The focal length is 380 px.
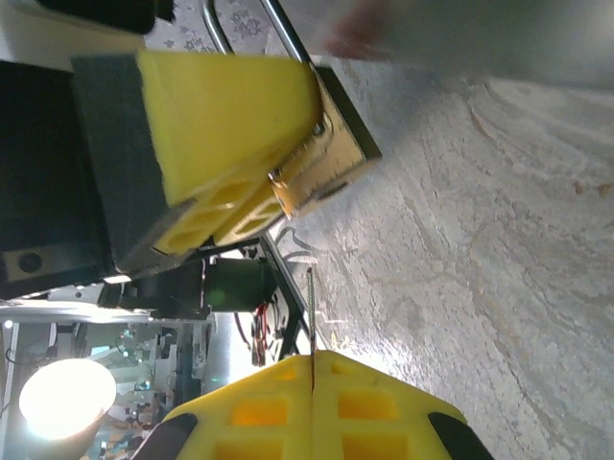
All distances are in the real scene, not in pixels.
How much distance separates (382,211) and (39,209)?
17.8cm

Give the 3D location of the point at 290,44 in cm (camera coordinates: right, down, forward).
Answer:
(-0.4, -4.5, 9.0)

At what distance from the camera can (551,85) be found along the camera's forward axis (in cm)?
13.7

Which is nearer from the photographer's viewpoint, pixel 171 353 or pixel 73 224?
pixel 73 224

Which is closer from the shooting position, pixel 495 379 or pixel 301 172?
pixel 301 172

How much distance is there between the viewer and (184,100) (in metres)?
0.079

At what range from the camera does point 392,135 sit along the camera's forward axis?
0.758 feet

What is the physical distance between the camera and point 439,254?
0.183 m

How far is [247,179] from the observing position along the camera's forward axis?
0.090 metres

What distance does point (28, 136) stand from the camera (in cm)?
10.5

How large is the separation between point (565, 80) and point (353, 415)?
0.446 ft

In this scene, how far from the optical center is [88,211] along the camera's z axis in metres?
0.117

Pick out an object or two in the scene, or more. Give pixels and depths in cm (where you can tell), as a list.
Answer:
- key (312, 316)
- padlock (328, 169): 8.5 cm

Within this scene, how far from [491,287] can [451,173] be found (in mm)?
58

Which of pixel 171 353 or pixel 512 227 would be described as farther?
pixel 171 353

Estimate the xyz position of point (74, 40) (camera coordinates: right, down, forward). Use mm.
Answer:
(-84, -68, 133)

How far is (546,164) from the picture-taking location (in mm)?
136

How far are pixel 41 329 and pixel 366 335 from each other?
0.842 meters
